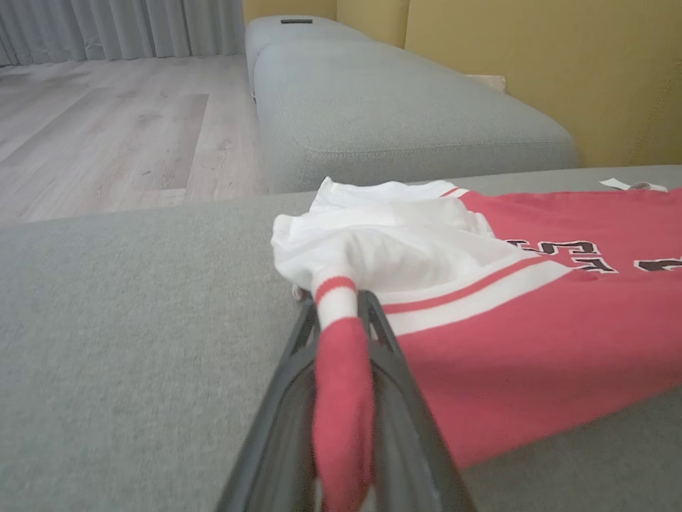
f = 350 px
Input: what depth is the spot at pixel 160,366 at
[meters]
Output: 0.179m
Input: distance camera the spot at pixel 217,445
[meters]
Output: 0.148m
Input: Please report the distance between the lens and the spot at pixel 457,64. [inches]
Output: 43.0in
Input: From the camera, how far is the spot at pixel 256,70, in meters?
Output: 1.262m
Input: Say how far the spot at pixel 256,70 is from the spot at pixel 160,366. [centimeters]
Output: 131.8cm
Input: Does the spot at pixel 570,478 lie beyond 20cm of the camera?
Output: no
